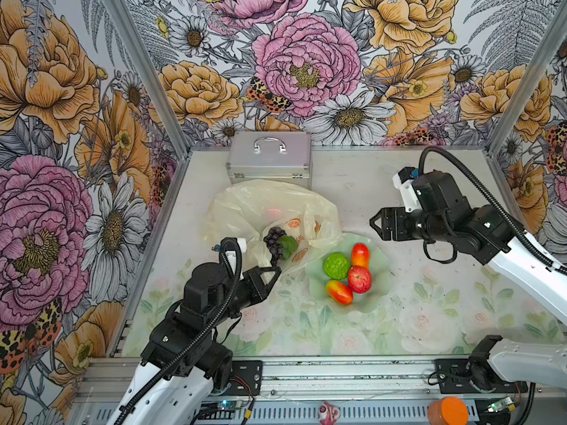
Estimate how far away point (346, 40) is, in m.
0.967
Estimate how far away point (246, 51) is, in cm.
99.4
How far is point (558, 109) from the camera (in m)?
0.945
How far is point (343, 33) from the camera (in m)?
0.952
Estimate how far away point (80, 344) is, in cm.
74.6
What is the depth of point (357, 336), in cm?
81.5
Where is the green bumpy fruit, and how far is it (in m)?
(336, 265), 0.873 m
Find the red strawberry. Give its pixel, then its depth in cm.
(360, 280), 84.3 cm
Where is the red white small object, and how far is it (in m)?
(328, 414), 0.668 m
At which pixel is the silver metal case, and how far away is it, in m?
(253, 155), 1.016 m
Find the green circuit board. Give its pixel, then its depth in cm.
(500, 404), 72.3 cm
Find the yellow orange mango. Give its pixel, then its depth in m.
(339, 291), 0.839 m
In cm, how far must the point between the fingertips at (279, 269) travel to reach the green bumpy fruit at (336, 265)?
19.0
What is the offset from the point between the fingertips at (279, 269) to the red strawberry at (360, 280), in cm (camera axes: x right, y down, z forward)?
19.6, 5.8, 10.3
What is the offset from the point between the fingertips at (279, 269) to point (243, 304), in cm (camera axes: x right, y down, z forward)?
-5.4, 3.9, -10.5
